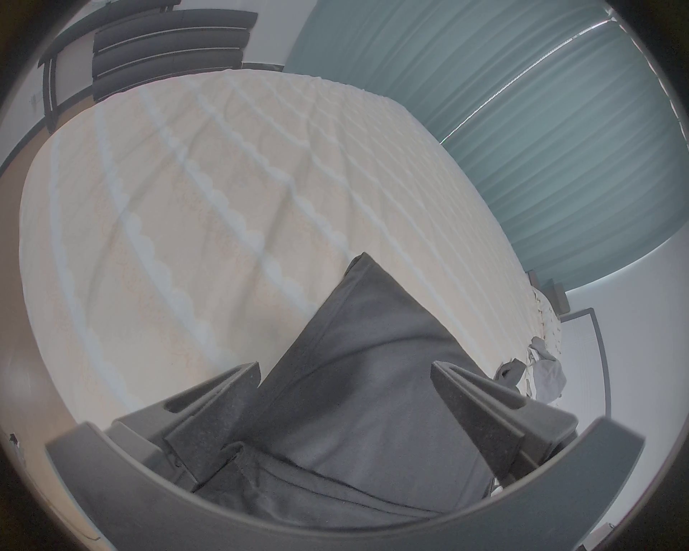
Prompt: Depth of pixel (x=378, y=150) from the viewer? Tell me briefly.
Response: From the lens, pixel (x=378, y=150) is about 13.7 in away.

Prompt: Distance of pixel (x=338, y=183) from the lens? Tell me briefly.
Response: In camera coordinates, pixel (x=338, y=183) has a depth of 9.3 in.

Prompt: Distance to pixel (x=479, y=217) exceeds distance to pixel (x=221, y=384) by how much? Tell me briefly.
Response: How much farther pixel (x=479, y=217) is than pixel (x=221, y=384) from the camera: 21.8 in.

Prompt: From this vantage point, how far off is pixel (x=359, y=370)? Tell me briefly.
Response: The depth of pixel (x=359, y=370) is 6.2 in.

